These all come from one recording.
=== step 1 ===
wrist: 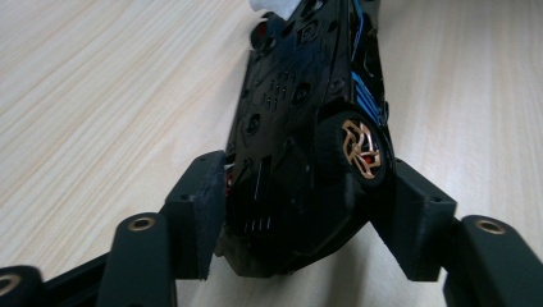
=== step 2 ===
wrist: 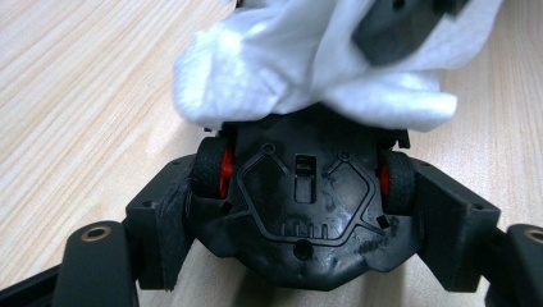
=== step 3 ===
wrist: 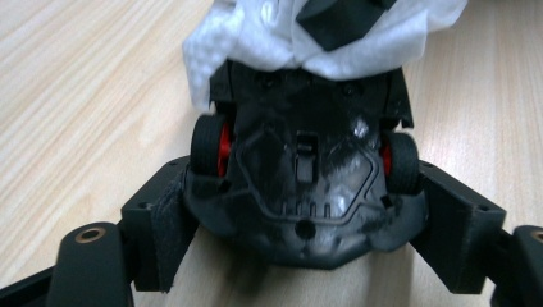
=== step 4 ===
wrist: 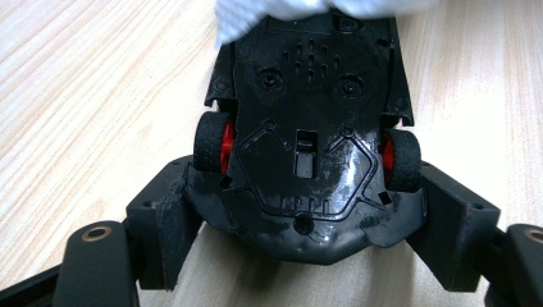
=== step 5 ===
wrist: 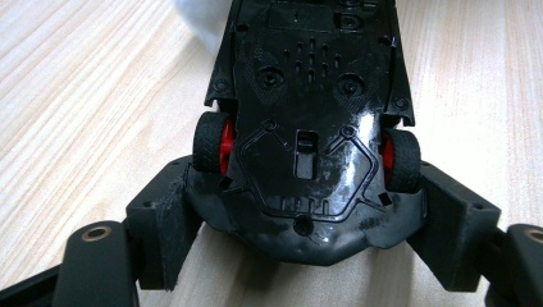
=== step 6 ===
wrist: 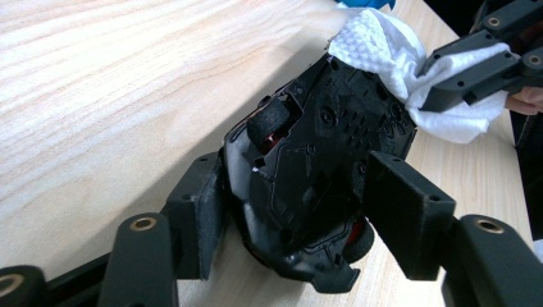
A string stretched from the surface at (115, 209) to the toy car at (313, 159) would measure 6.7 centimeters.
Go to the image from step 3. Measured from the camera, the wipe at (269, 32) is 7.4 centimeters away.
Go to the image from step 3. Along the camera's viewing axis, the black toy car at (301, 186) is 7.0 centimeters out.
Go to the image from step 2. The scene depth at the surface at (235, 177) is 7.9 centimeters.
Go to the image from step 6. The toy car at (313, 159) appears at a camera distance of 9.0 centimeters.
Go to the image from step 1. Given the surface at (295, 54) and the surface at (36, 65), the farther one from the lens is the surface at (36, 65).
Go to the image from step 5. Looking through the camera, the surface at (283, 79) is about 8.4 centimeters away.
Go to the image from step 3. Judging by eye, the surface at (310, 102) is 7.9 centimeters from the camera.
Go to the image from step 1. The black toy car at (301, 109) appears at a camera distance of 8.6 centimeters.
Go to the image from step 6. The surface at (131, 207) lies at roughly 9.4 centimeters from the camera.
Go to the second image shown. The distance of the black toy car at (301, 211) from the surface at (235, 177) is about 2.1 centimeters.
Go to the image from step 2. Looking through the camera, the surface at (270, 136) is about 8.3 centimeters away.
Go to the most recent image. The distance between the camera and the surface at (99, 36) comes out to 11.7 centimeters.
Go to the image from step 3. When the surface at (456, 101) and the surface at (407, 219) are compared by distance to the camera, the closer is the surface at (407, 219).
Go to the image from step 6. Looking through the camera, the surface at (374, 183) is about 8.9 centimeters away.
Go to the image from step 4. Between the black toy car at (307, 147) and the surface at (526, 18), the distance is 16.0 centimeters.
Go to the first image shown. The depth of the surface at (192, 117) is 15.8 centimeters.
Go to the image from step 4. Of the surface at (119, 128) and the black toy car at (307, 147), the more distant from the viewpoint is the surface at (119, 128).
